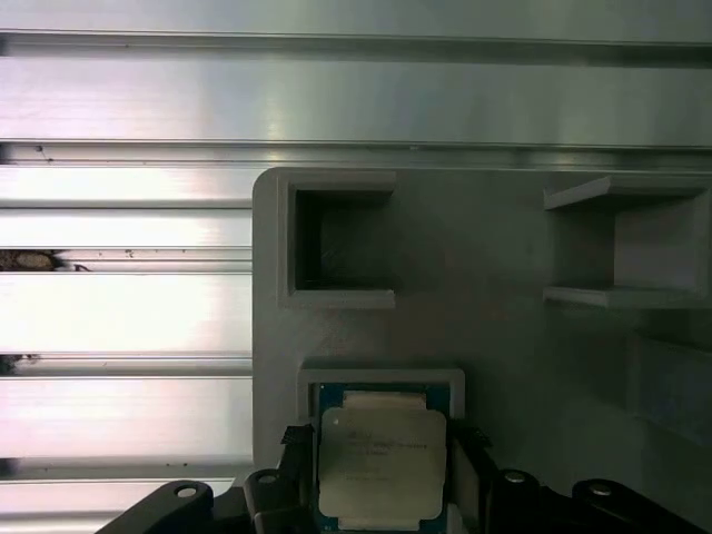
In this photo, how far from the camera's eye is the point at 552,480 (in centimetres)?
16.7

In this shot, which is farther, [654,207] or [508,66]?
[508,66]

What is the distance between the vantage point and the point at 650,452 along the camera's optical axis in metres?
0.167

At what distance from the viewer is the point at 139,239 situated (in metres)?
0.166

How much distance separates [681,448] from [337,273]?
14.8 cm

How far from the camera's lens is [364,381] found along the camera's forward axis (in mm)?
148

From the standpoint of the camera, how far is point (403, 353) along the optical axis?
163mm

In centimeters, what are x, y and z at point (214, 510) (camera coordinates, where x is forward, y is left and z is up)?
(10.0, 3.2, -5.4)

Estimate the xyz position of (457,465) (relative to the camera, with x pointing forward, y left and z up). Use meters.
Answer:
(0.135, -0.031, -0.060)

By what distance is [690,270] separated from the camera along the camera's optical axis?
0.129 meters

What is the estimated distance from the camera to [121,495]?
6.64 inches

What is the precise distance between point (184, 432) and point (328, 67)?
0.149 metres

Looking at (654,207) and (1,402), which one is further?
(1,402)

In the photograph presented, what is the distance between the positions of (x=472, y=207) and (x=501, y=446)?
0.298 ft

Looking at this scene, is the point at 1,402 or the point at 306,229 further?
the point at 1,402

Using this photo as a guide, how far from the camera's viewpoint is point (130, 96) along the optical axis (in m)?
0.163

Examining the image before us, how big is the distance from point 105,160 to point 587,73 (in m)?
0.187

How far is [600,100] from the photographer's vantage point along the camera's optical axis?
16.8cm

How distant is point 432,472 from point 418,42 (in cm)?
15.5

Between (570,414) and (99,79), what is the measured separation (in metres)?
0.217

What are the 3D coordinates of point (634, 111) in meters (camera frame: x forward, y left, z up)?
(0.169, -0.108, 0.062)
